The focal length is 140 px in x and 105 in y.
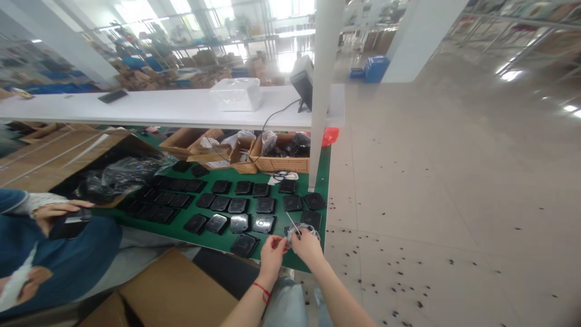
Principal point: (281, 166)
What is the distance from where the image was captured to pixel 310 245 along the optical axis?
0.40 meters

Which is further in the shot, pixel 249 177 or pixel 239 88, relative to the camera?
pixel 249 177

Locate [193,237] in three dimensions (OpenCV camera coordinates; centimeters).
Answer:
(-38.4, 41.4, 62.9)

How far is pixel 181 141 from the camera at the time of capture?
0.98 meters

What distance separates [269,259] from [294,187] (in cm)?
38.8

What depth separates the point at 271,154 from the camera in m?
0.86

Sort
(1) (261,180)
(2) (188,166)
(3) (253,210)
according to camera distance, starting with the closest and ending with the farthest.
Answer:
(3) (253,210) → (1) (261,180) → (2) (188,166)

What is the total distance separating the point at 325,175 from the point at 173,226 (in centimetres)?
80.0

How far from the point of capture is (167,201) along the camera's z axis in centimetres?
73.9

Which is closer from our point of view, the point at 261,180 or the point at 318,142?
the point at 318,142

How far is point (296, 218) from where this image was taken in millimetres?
601

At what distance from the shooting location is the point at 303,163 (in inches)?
25.87

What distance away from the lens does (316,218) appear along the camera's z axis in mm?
600

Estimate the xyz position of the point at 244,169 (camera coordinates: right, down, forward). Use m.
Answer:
(-0.195, 0.029, 0.765)

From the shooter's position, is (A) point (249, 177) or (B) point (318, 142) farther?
(A) point (249, 177)

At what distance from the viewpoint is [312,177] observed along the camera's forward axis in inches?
23.49

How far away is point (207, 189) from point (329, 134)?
30.94 inches

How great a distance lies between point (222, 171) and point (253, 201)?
0.34 meters

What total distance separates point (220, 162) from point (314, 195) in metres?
0.57

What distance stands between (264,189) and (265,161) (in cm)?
18.9

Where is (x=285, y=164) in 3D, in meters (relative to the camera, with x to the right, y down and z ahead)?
(0.022, -0.007, 0.707)

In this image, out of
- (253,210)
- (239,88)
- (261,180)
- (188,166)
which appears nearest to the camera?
(239,88)

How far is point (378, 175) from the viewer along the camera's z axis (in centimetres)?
152.3
